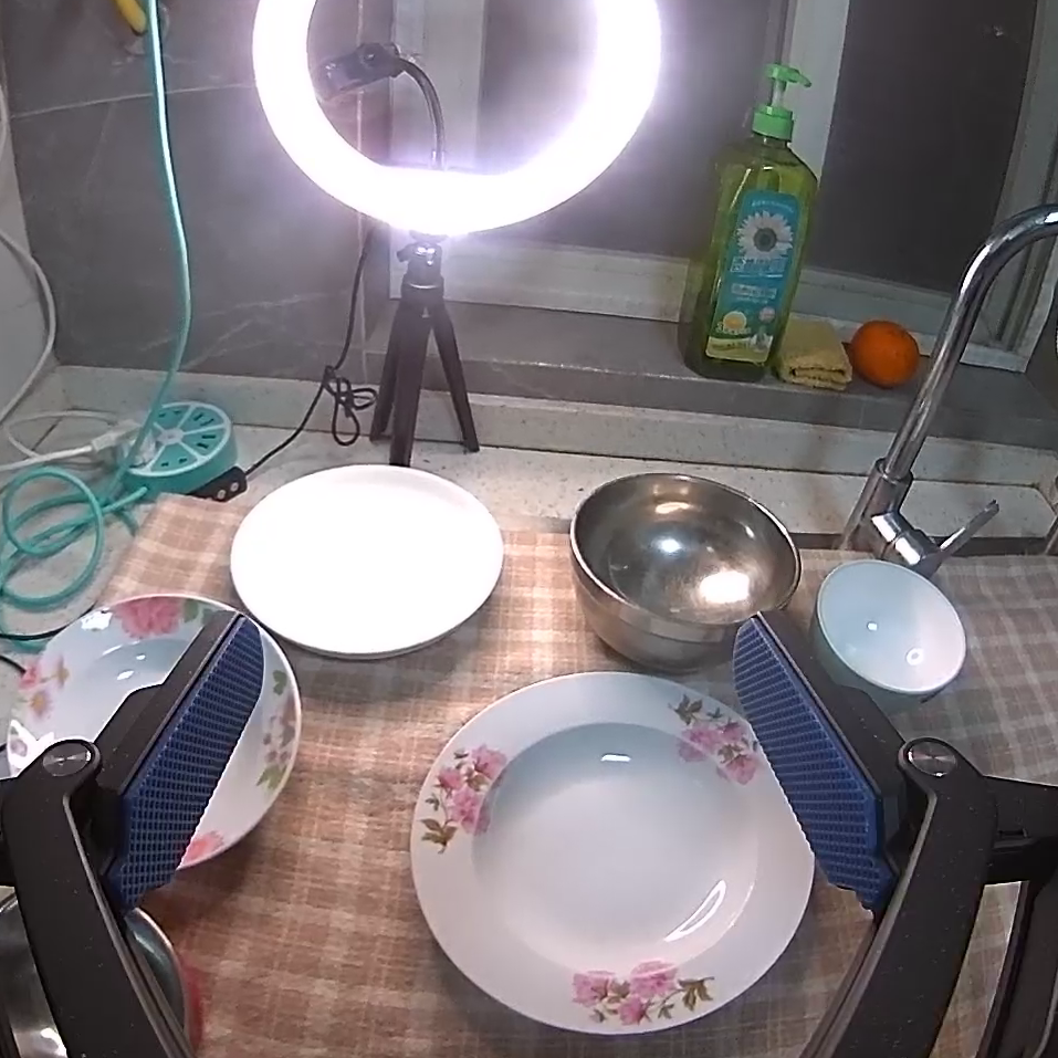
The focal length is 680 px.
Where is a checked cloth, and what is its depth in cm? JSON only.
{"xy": [334, 971], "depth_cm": 23.7}
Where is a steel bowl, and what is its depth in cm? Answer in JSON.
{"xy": [682, 567], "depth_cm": 43.1}
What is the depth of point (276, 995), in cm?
22.1
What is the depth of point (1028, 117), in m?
0.561
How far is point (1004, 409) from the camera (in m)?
0.613
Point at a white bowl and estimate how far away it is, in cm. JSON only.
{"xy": [892, 625], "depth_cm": 36.8}
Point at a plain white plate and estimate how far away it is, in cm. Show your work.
Position in the image: (367, 558)
Edge pixels: (230, 562), (503, 562)
Span in the image = 503 - 230 = 273 px
True span ~ 18.0 cm
Distance = focal length * true span / span in the image = 680 * 18.0 / 273 = 44.8 cm
